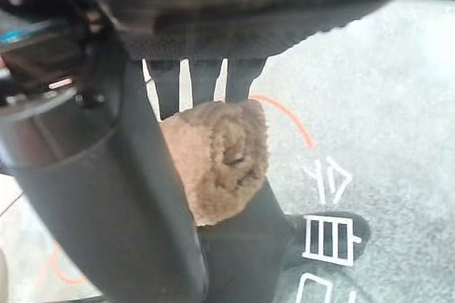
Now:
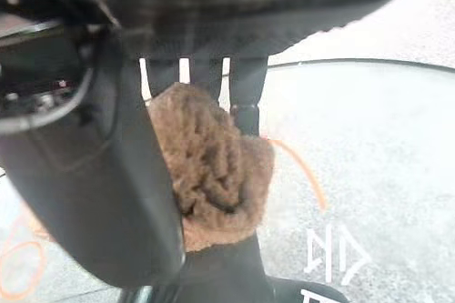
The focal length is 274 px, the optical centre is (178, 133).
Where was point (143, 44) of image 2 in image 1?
on the gripper
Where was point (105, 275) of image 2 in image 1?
on the gripper
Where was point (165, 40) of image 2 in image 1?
on the gripper
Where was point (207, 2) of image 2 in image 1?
on the gripper
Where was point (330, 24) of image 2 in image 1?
on the gripper
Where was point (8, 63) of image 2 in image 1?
on the gripper
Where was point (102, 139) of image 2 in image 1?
on the gripper
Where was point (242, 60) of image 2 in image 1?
on the gripper
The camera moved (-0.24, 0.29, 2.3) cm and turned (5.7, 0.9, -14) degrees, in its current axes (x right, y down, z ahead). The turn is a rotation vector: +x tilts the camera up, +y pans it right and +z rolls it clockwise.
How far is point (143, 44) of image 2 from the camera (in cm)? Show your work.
Same point in image 1: it moves with the camera, so can't triangulate
Depth ≈ 6.4 cm
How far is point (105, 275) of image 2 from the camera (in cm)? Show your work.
Same point in image 1: it moves with the camera, so can't triangulate
Depth ≈ 8.2 cm
